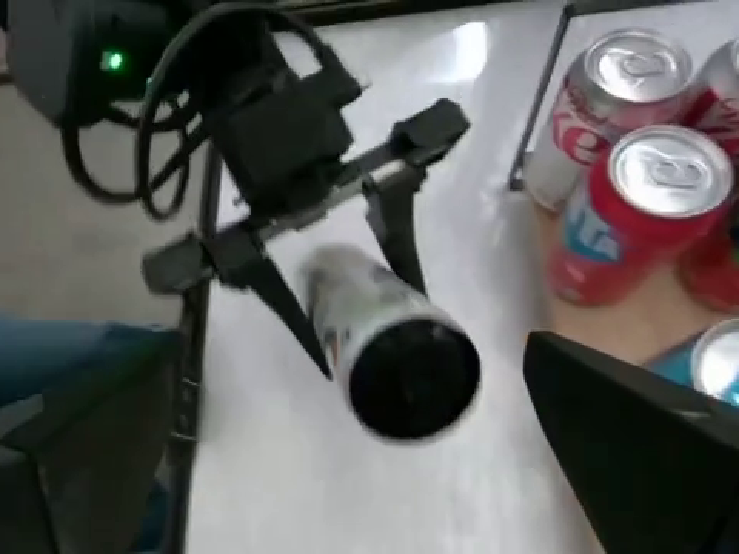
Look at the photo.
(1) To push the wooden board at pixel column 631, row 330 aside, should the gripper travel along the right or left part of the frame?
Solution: Right
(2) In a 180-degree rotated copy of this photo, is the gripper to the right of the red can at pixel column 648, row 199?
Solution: Yes
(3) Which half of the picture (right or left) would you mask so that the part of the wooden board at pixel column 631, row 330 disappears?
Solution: Right
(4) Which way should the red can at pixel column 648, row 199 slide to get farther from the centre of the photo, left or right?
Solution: Right
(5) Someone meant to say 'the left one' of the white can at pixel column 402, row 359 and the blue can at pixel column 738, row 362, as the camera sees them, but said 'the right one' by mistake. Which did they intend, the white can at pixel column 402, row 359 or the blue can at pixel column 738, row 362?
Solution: The white can
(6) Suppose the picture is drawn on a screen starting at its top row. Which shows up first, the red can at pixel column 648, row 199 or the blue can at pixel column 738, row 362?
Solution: The red can
